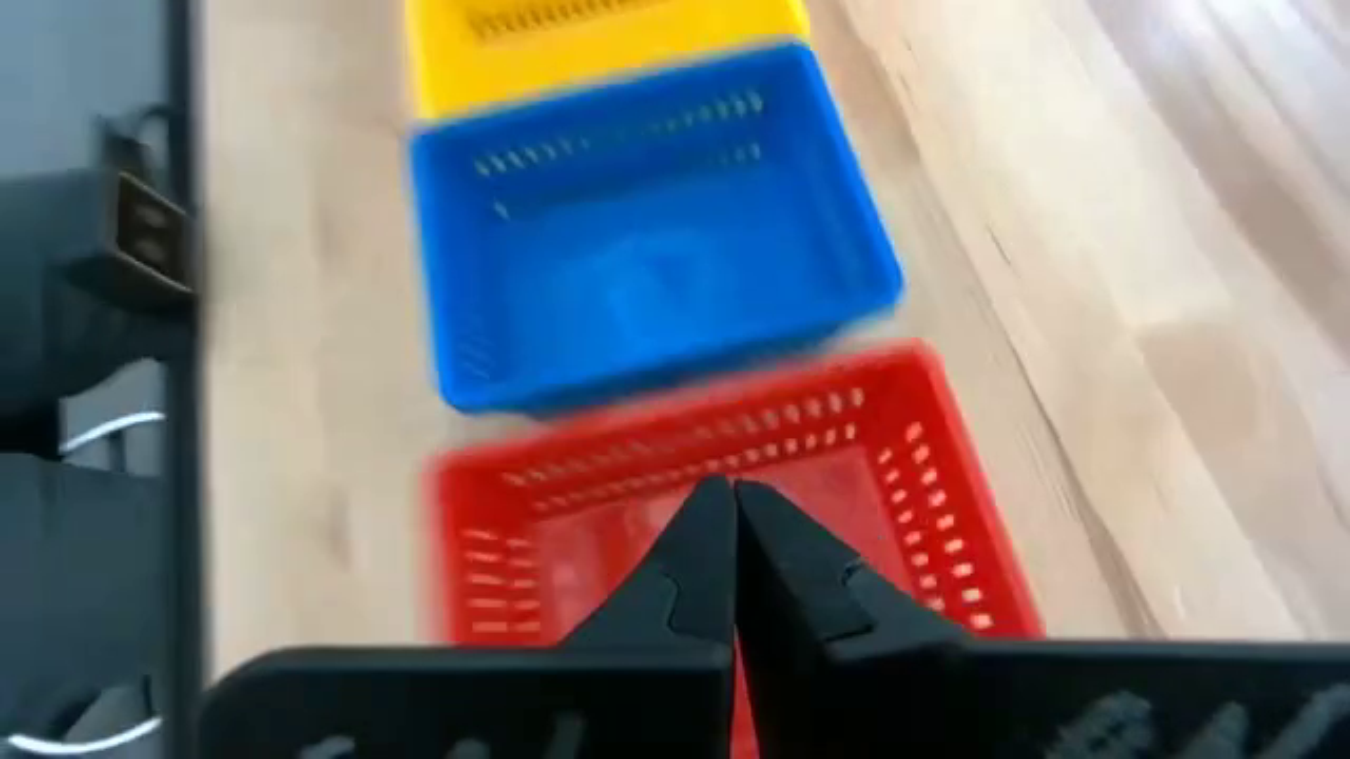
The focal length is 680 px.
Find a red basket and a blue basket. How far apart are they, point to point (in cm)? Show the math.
Red basket: pixel (840, 431), depth ≈ 25.2 cm
Blue basket: pixel (659, 245), depth ≈ 29.9 cm
Difference across the image ≈ 10.3 cm
Depth difference = 29.9 - 25.2 = 4.7 cm
Distance = sqrt(difference across the image^2 + depth difference^2) = sqrt(10.3^2 + 4.7^2) = 11.3 cm
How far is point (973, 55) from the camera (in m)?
0.33
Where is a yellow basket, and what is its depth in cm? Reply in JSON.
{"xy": [503, 51], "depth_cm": 33.4}
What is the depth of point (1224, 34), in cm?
32.5
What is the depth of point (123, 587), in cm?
27.3
